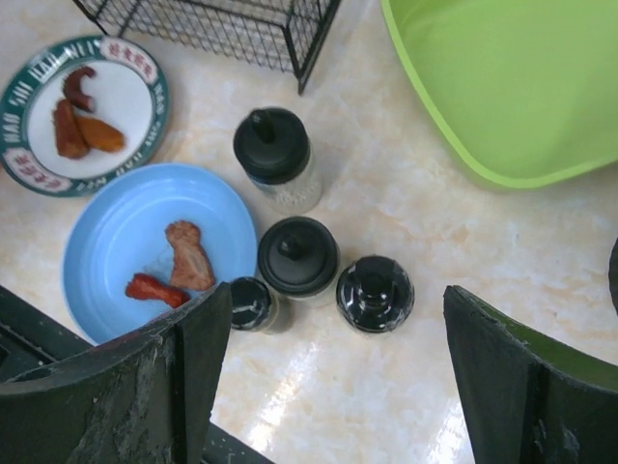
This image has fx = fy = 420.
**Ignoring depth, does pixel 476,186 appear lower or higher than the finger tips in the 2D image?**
In the 2D image, pixel 476,186 appears higher than the finger tips.

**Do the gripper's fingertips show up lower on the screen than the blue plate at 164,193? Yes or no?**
Yes.

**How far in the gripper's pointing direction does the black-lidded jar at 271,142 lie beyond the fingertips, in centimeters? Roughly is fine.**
It's 20 cm.

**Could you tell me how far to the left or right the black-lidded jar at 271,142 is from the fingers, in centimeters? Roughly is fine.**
Roughly 6 cm left.

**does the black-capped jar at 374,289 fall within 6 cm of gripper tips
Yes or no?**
No

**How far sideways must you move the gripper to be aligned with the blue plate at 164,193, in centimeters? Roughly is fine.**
Roughly 19 cm left.

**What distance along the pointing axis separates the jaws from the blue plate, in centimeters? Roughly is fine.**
Close to 24 cm.

